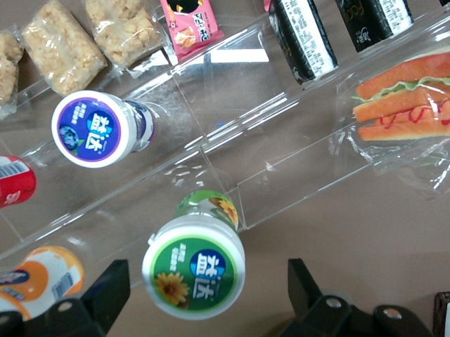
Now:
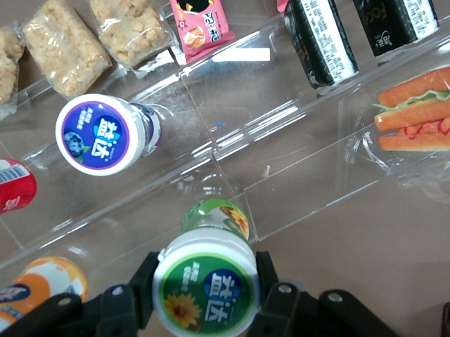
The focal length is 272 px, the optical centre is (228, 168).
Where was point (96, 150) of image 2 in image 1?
[90, 143]
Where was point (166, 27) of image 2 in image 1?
[159, 28]
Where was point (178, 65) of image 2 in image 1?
[171, 65]
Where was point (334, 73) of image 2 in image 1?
[314, 68]
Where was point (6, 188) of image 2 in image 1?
[7, 183]
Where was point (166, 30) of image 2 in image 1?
[158, 31]
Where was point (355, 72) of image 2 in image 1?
[335, 67]
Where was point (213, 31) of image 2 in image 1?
[203, 31]
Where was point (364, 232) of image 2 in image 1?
[355, 224]
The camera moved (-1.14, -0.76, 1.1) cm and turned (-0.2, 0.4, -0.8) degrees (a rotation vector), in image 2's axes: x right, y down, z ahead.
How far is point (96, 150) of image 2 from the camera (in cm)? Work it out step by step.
Match in image 1: (90, 143)
Lens distortion: small
Corrected for the turn = (90, 143) rotated by (0.2, -0.4, 0.8) degrees = (88, 140)
Shift in y = 140 − 150 = -10 px
Pixels from centre = 140 − 168 = -28 px
Depth = (focal length × move down − pixels from centre × move ahead) / shift = (272 × (-0.76) − (-28) × 1.1) / (-10) = (-206.72 − (-30.8)) / (-10) = -175.92 / (-10) = 17.6 cm
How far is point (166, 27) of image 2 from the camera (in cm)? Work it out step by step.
Match in image 1: (159, 28)
Lens distortion: small
Corrected for the turn = (159, 28) rotated by (0.2, -0.4, 0.8) degrees = (159, 26)
Shift in x = 159 − 166 = -7 px, too small to triangulate
Depth by eye ≈ 28.2 cm
